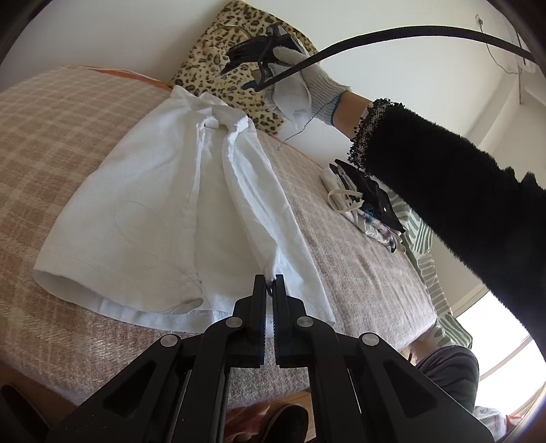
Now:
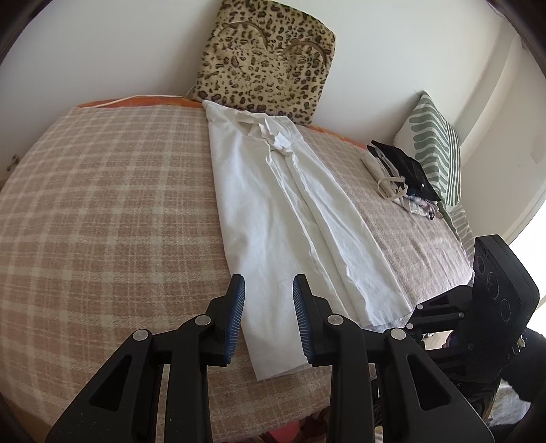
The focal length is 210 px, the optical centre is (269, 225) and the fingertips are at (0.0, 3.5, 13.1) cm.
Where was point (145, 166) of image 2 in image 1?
[79, 113]
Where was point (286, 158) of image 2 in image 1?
[223, 135]
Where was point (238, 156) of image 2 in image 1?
[172, 118]
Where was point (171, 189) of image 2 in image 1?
[83, 133]
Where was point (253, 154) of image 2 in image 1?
[187, 120]
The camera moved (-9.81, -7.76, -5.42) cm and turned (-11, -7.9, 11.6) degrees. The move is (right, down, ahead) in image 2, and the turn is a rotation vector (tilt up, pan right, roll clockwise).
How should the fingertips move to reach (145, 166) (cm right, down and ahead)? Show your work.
In image 1: (79, 113)
Lens distortion: too large to triangulate
Estimated depth ≈ 24.1 cm
Right of the camera ≈ -16.8 cm
Down from the camera ≈ -8.1 cm
From the fingertips = (right, down, depth) − fingertips = (-16.8, -8.1, 24.1) − (0.0, 3.5, 13.1) = (-16.8, -11.6, 11.0) cm
Between the fingers? no
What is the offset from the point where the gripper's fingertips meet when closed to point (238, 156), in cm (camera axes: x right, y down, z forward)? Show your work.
In image 1: (172, 118)
Lens distortion: too large to triangulate
Estimated depth ≈ 30.7 cm
Right of the camera ≈ -4.8 cm
Down from the camera ≈ -10.6 cm
From the fingertips = (right, down, depth) − fingertips = (-4.8, -10.6, 30.7) − (0.0, 3.5, 13.1) = (-4.8, -14.1, 17.6) cm
Between the fingers? no
